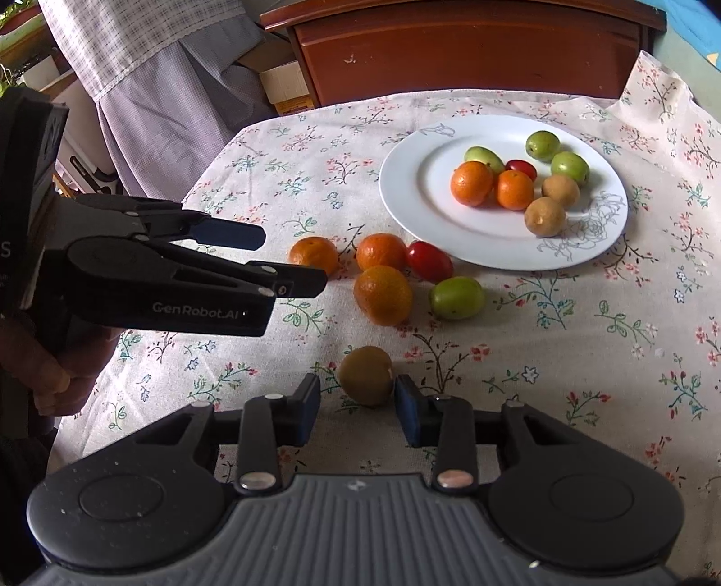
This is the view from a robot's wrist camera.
Operator: In standard image pixel coordinates, would the check x(the red tomato @ (429, 261)) < x(the brown fruit @ (544, 216)) pass?
Robot: yes
Operator: If you guide a person sharing the camera's view toward the brown fruit @ (544, 216) by clock directions, with 12 straight ahead, is it closer to 9 o'clock or 3 o'clock?
Robot: 3 o'clock
Operator: To slide the white plate @ (491, 236) toward the centre of the photo, which side of it should I push, left or right?
Robot: right
